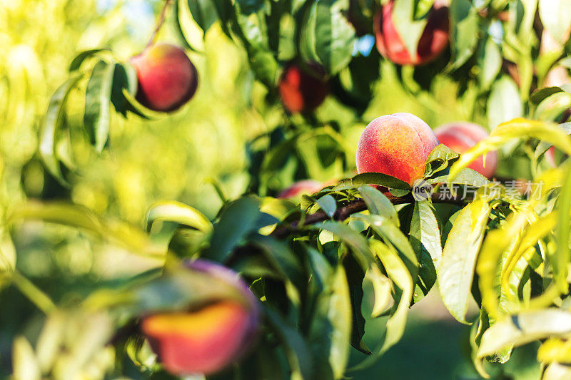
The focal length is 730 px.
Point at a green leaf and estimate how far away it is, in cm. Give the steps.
Position in the image: (88, 224)
Edges: (19, 206), (163, 253)
Apparent size = √((163 - 19)² + (253 - 206)²) = 151 px
True size ≈ 10.1 cm
Distance = focal length × true size / apparent size = 730 × 10.1 / 151 = 48.8 cm
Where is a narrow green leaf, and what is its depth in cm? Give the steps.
Position in the image: (400, 300)
Edges: (372, 363), (397, 254)
Apparent size = √((397 - 372)² + (363 - 254)²) = 112 px
True size ≈ 8.5 cm
Distance = focal length × true size / apparent size = 730 × 8.5 / 112 = 55.4 cm
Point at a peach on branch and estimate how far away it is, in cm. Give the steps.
Position in the image: (205, 328)
Edges: (159, 359), (253, 295)
Apparent size = √((253 - 159)² + (359 - 295)²) = 114 px
True size ≈ 7.8 cm
Distance = focal length × true size / apparent size = 730 × 7.8 / 114 = 49.9 cm
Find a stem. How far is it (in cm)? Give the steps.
Position in the image: (354, 209)
Edges: (274, 229), (468, 199)
Apparent size = √((468 - 274)² + (229 - 199)²) = 196 px
True size ≈ 17.1 cm
Distance = focal length × true size / apparent size = 730 × 17.1 / 196 = 63.7 cm
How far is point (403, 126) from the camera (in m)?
0.766
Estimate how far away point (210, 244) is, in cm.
54.8
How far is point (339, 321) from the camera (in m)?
0.512
